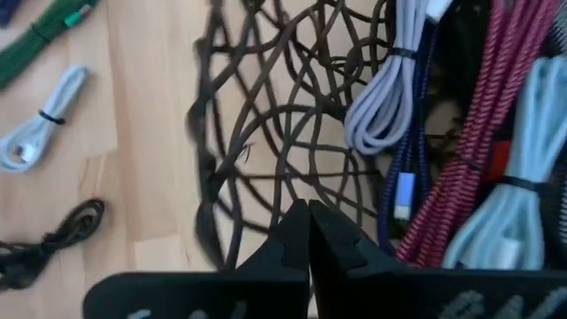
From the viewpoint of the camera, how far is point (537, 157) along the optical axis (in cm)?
12.0

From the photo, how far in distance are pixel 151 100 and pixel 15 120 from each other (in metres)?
0.16

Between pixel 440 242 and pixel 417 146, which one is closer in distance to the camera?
pixel 440 242

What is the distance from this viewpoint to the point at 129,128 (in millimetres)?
241

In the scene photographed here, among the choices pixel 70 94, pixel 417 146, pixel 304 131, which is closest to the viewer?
pixel 417 146

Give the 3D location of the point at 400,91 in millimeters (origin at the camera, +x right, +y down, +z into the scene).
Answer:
(60, -35, 145)

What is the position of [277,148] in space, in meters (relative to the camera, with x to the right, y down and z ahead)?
(-0.002, -0.009, 0.203)

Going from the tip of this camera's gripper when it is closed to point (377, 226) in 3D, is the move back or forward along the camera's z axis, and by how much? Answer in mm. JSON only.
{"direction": "forward", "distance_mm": 46}

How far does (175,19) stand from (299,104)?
13.4 centimetres

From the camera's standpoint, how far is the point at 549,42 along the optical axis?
127 mm

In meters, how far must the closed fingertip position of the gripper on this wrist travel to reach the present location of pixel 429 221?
0.07

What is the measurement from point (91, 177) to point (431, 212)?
0.26 meters

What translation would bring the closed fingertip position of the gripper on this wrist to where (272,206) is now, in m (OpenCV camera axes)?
(-0.016, 0.012, 0.089)

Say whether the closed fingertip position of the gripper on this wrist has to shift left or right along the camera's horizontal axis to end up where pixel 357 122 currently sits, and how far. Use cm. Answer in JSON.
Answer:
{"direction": "right", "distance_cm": 3.0}

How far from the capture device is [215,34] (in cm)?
22.8

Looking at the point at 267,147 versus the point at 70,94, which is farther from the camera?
the point at 70,94

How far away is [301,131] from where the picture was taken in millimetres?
200

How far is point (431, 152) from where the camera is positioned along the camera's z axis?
158 millimetres

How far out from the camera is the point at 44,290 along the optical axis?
0.802 ft

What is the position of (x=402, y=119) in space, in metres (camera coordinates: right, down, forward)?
(0.062, -0.021, 0.147)

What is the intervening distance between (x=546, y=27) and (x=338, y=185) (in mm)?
123

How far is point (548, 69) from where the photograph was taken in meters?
0.12

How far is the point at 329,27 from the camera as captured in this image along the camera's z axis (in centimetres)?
20.2

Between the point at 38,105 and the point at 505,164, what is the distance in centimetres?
36.6

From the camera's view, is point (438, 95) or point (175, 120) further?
point (175, 120)

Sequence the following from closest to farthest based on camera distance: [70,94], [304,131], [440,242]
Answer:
[440,242] → [304,131] → [70,94]

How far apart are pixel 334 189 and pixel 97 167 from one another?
0.655ft
